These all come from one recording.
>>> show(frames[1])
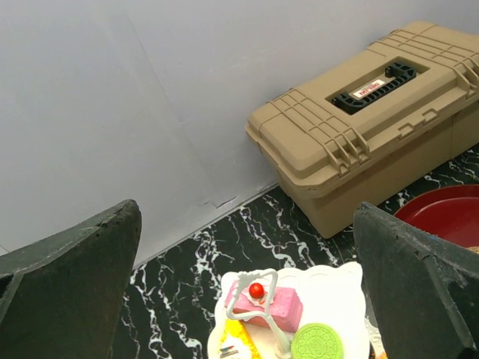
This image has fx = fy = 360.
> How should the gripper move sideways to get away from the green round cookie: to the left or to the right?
left
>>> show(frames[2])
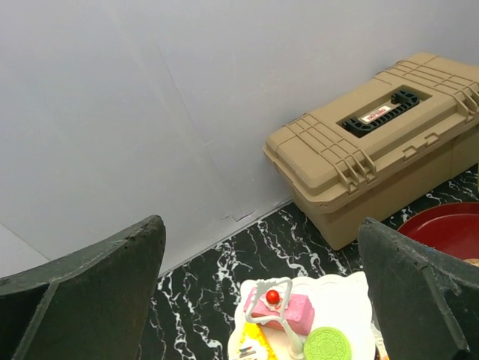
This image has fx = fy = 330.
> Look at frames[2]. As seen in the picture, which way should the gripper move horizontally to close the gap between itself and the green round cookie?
right
